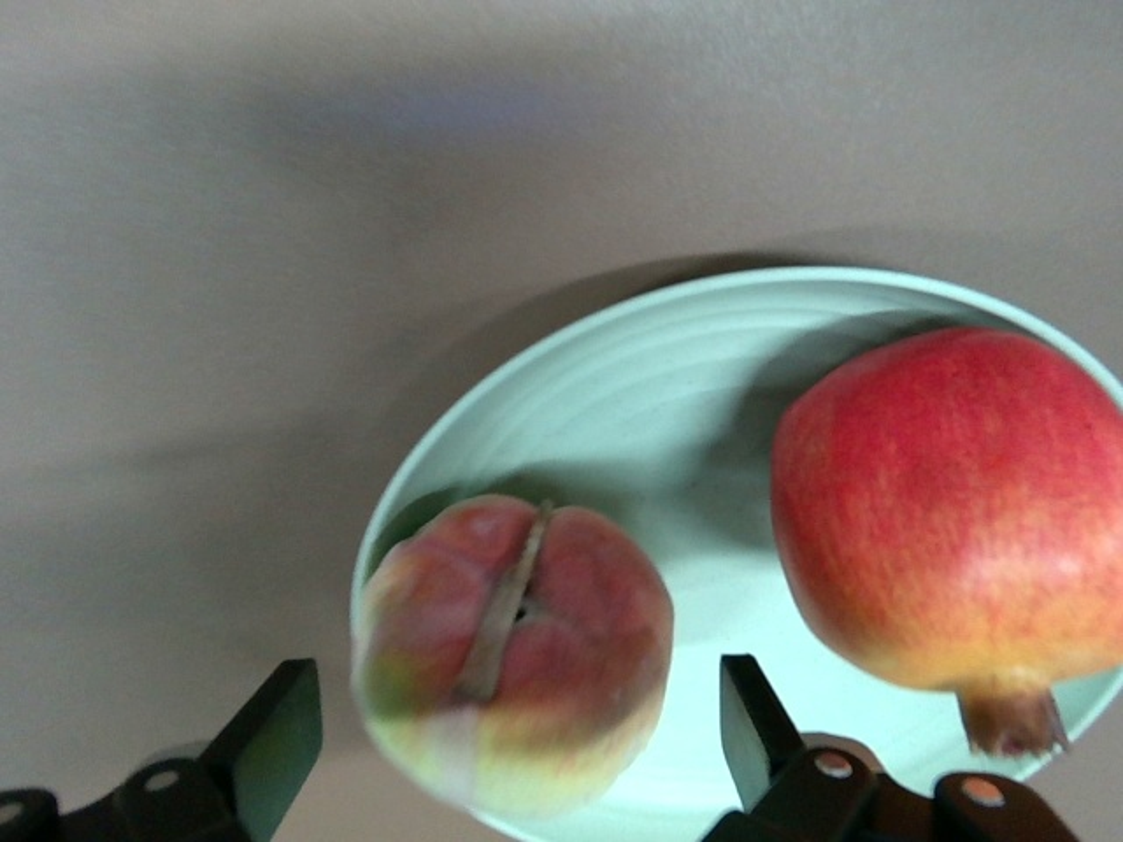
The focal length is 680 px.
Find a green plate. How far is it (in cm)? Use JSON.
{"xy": [632, 404], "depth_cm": 18.0}
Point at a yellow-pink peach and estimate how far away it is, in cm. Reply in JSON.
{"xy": [513, 651], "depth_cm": 14.3}
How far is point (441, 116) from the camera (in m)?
0.153
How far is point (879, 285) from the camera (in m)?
0.156
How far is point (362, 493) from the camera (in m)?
0.201
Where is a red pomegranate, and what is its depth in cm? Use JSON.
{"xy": [957, 509], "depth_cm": 12.8}
